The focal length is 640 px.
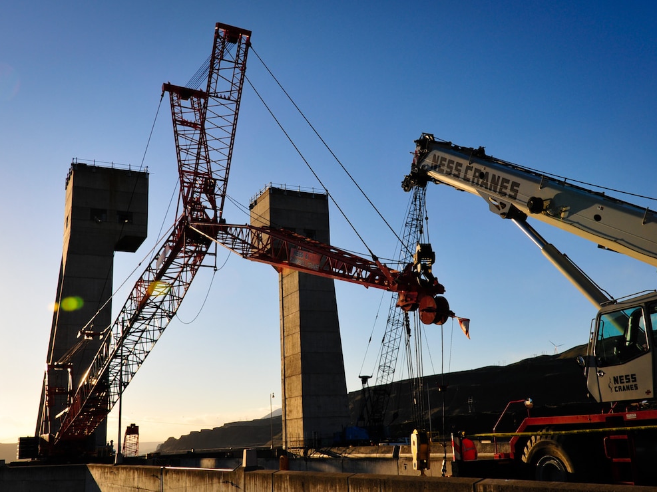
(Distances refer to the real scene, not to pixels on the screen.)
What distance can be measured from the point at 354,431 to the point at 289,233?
31.2 m

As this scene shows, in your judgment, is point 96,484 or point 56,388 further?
point 56,388

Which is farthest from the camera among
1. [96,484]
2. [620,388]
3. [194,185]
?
[194,185]

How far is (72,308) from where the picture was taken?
59372 millimetres

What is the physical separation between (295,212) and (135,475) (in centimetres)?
4031

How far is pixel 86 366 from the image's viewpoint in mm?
59597

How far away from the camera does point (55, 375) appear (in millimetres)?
59121

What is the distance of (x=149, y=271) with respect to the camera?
4907cm

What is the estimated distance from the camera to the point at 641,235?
14999 millimetres

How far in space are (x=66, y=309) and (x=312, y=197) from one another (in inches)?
1030

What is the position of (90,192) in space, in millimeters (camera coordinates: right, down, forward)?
(-23258, -5232, 62614)

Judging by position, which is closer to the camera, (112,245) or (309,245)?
(309,245)

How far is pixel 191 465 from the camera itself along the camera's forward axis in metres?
47.4

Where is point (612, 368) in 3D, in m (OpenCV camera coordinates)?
(5.94, 2.57, 13.21)

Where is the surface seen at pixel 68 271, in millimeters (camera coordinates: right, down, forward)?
(-24369, 2407, 60262)

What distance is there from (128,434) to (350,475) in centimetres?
5430

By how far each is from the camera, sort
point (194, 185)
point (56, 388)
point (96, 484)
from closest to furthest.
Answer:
1. point (96, 484)
2. point (194, 185)
3. point (56, 388)

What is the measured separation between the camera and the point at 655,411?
38.6 ft

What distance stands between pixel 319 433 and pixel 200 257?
2415 centimetres

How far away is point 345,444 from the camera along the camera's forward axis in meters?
59.5

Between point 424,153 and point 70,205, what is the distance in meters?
48.6

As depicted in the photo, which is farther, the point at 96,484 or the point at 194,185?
the point at 194,185

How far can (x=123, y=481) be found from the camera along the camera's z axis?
98.5 ft
